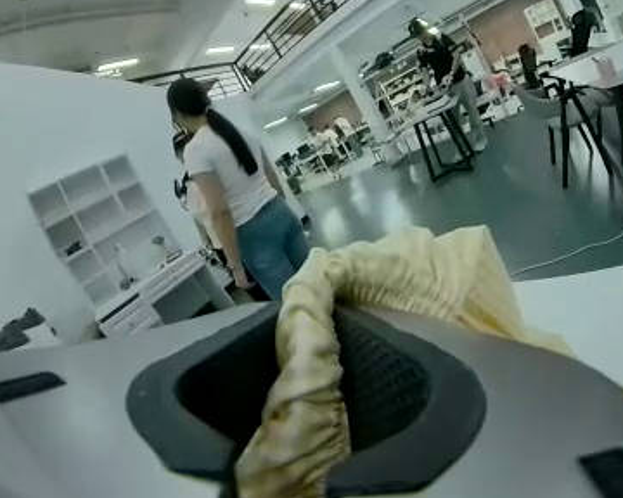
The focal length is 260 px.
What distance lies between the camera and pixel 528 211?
1497 millimetres

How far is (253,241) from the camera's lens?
3.584 feet

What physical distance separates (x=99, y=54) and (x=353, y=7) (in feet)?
21.719

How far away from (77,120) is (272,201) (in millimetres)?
2458

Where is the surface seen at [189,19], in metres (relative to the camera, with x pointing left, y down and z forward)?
(3.432, -5.937, 4.871)

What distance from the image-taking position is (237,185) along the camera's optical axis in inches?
39.80

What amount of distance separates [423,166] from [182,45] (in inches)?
300.79

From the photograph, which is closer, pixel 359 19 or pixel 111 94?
pixel 111 94

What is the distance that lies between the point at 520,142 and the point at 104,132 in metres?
4.451

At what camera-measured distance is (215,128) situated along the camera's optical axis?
95.5 cm

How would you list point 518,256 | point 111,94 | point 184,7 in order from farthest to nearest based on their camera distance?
point 184,7 → point 111,94 → point 518,256

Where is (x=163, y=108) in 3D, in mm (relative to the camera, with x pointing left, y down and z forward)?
(1808, -1586, 2562)

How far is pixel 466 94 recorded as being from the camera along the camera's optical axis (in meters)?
2.398

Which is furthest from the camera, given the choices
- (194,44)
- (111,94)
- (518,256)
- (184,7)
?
(194,44)

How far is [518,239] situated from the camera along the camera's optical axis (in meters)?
1.395

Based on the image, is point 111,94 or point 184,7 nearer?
point 111,94

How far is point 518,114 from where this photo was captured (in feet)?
9.522

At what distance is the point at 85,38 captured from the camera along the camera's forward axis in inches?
143.62

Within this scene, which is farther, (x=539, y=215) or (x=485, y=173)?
(x=485, y=173)

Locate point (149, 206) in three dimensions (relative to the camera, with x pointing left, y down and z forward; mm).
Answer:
(1615, -348, 2366)

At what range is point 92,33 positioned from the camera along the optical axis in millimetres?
3632

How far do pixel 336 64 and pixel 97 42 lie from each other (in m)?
6.086

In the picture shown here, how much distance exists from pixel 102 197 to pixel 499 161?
3.902 metres
